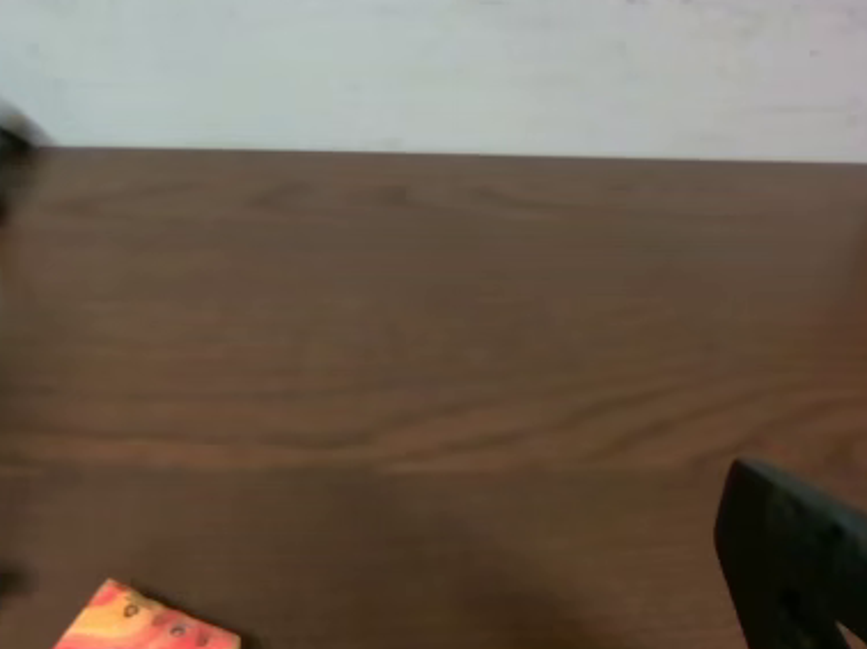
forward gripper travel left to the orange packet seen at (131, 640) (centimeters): 9
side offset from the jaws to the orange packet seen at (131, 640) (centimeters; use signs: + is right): -6
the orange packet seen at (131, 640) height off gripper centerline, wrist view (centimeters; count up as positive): -13
